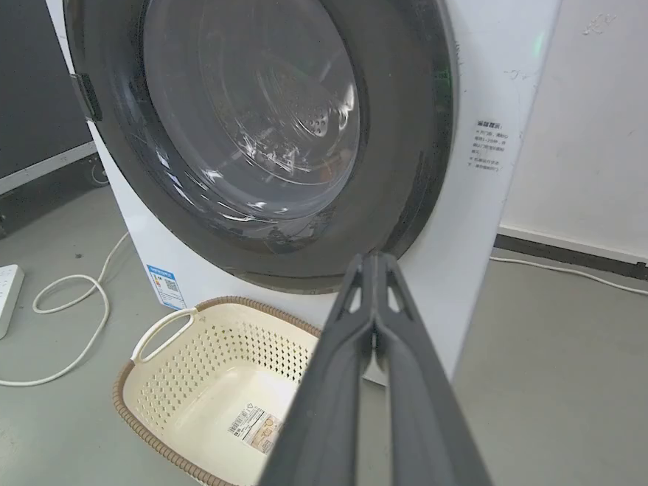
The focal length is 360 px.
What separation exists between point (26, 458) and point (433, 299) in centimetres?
68.1

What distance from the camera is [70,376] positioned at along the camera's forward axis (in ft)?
2.34

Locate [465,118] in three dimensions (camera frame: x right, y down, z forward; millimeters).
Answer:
(132, -117, 325)

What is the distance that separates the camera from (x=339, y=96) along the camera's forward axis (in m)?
0.41

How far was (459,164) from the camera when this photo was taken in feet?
1.15

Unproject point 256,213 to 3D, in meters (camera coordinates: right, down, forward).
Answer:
(-0.094, -0.041, 0.523)

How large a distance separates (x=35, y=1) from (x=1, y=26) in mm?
113

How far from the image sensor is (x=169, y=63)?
485 millimetres

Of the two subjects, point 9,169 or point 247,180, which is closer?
point 247,180

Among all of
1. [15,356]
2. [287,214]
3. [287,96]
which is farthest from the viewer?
[15,356]

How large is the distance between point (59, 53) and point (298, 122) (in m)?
1.04

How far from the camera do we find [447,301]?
1.482 ft

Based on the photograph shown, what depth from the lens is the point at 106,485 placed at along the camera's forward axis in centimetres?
55.2

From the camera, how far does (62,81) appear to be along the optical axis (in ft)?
3.65

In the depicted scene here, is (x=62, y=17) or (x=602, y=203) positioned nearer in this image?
(x=62, y=17)

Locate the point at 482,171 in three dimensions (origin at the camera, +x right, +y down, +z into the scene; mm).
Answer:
(156, -71, 343)

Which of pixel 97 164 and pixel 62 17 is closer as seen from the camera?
pixel 62 17

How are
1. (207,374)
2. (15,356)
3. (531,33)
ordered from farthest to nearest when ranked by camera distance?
(15,356)
(207,374)
(531,33)

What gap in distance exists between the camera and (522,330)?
73.6cm

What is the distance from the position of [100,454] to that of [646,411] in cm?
92.4

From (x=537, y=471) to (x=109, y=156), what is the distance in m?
0.83

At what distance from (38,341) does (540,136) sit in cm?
116.8

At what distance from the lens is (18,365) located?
0.74 metres
